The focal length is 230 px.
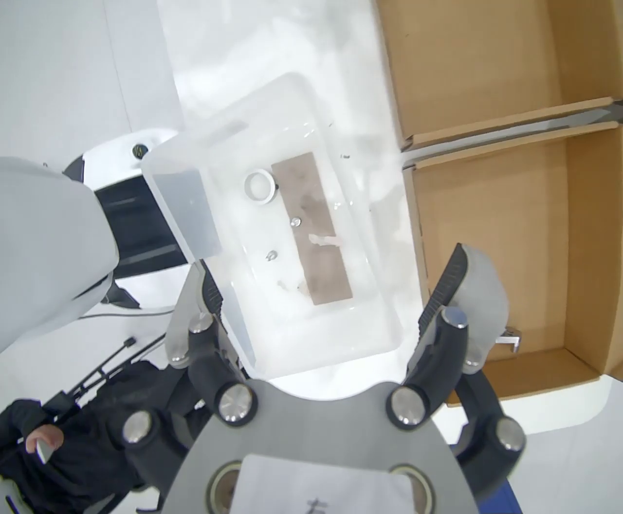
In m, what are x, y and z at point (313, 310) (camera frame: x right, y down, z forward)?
(-0.010, 0.099, 0.366)

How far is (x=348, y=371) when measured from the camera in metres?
0.390

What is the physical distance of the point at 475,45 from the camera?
0.845ft

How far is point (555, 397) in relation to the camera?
1.201 ft

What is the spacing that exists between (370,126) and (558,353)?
0.422m

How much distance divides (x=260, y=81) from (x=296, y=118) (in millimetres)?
66

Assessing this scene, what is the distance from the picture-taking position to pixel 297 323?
0.375 m

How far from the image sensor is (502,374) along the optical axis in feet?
1.062

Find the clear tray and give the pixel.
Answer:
[166, 159]

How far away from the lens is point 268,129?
304mm

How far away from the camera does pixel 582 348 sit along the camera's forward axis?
0.306 metres

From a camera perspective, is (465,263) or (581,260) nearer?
(465,263)

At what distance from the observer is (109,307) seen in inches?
51.81

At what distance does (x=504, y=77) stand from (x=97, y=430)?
1366 mm

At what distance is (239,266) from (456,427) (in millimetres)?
466

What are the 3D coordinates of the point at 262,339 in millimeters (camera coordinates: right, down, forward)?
(-97, 158, 390)

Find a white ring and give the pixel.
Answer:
(259, 185)

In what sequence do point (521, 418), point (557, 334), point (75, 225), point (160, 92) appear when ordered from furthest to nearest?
point (160, 92)
point (521, 418)
point (557, 334)
point (75, 225)

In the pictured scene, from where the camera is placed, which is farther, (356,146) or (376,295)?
(376,295)
